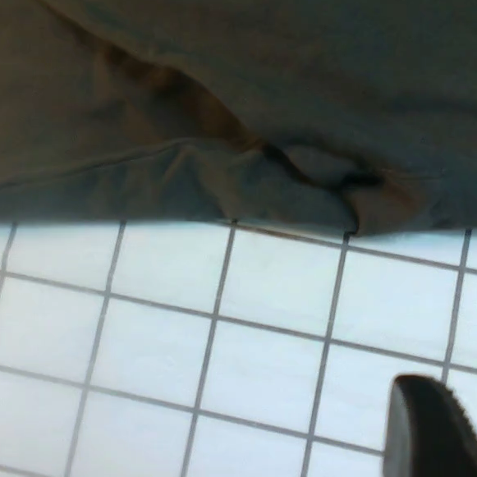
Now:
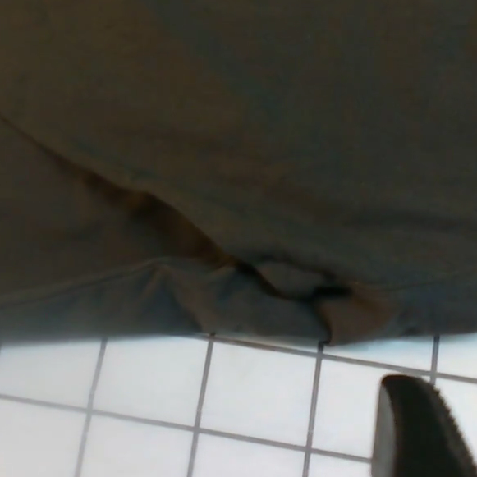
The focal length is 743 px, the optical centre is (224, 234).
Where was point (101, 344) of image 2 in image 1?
[119, 227]
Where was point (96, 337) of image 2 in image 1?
[115, 220]
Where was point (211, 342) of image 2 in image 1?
[233, 230]
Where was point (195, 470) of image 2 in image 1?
[213, 355]
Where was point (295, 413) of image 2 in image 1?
[316, 304]
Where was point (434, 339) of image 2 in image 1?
[466, 233]
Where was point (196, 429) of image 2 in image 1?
[215, 316]
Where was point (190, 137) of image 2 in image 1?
[218, 12]
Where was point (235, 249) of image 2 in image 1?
[262, 132]
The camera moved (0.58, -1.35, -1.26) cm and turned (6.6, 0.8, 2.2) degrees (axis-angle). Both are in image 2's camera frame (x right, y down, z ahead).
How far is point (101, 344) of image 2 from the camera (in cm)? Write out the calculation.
Same point in image 1: (119, 227)
Lens distortion: small
Without the rotation = (119, 227) rotated by (-6.6, -0.8, -2.2) degrees = (109, 317)
Parallax in y = 317 − 344 = -27 px
Pixels from centre = 317 − 234 = 83 px
Depth = (focal length × move down − pixels from centre × move ahead) ÷ parallax = (743 × (-1.35) − 83 × (-1.26)) ÷ (-27) = (-1003.05 − (-104.58)) ÷ (-27) = -898.47 ÷ (-27) = 33.3 cm
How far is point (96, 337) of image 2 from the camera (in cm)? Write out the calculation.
Same point in image 1: (115, 220)
Lens distortion: small
Without the rotation = (115, 220) rotated by (-6.6, -0.8, -2.2) degrees = (105, 310)
Parallax in y = 310 − 337 = -27 px
Pixels from centre = 310 − 234 = 76 px
Depth = (focal length × move down − pixels from centre × move ahead) ÷ parallax = (743 × (-1.35) − 76 × (-1.26)) ÷ (-27) = (-1003.05 − (-95.76)) ÷ (-27) = -907.29 ÷ (-27) = 33.6 cm
